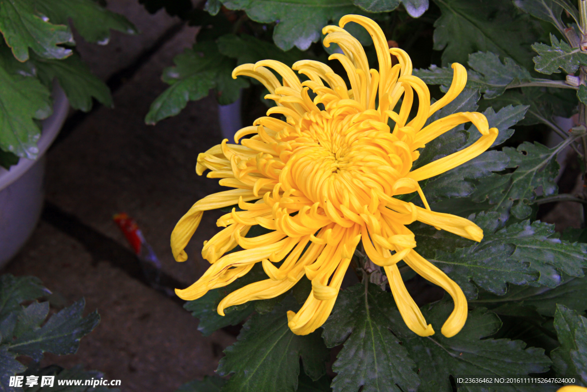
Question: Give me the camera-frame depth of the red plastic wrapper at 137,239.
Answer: approx. 464 mm

